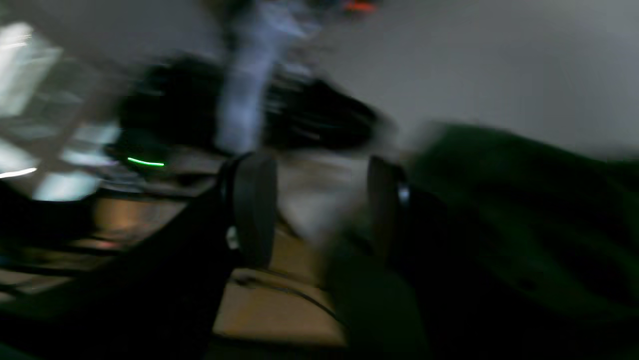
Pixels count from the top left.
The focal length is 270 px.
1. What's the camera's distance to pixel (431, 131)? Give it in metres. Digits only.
0.297
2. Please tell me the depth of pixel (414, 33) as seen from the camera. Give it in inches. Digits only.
15.9
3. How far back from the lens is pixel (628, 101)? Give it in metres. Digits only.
0.197
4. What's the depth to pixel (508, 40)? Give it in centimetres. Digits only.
29.0
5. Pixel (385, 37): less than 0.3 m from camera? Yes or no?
No
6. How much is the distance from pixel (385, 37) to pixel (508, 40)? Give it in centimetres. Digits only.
19.8
